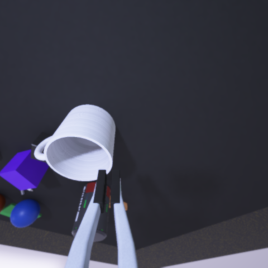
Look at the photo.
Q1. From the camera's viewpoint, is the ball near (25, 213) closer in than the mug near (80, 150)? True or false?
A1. false

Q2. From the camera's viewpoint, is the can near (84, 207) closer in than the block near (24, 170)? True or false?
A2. false

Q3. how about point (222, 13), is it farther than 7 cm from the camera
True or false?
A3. true

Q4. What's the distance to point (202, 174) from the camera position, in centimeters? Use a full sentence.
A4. Looking through the camera, point (202, 174) is about 33.3 cm away.

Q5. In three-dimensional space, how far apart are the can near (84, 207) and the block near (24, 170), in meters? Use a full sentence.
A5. Measured in 3D, the distance from the can near (84, 207) to the block near (24, 170) is 0.145 m.

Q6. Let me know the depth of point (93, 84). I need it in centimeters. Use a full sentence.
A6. The estimated depth of point (93, 84) from the camera is 18.7 cm.

